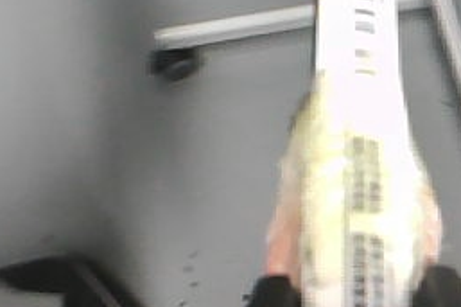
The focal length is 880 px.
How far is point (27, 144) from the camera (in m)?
1.168
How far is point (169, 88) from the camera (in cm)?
121.7
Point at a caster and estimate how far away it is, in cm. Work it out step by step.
Position in the image: (173, 65)
Edge pixels: (149, 65), (198, 65)
Apparent size = 198 − 149 = 49 px
Real size ≈ 6.5 cm
Distance = focal length × real size ÷ apparent size = 880 × 6.5 ÷ 49 = 116.7 cm
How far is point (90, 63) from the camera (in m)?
1.225
